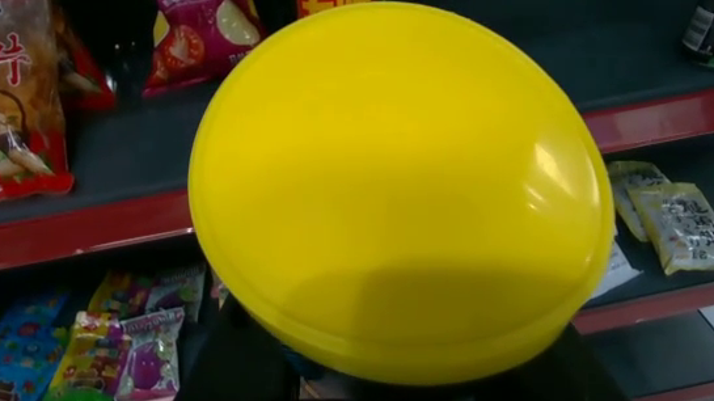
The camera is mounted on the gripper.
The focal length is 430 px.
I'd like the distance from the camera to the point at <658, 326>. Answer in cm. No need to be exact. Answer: 109 centimeters
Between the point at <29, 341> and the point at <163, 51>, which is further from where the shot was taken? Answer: the point at <29, 341>
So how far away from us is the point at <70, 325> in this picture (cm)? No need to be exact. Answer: 76 centimeters
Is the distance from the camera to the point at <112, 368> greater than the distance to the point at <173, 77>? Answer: yes
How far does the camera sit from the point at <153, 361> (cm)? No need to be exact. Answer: 67 centimeters
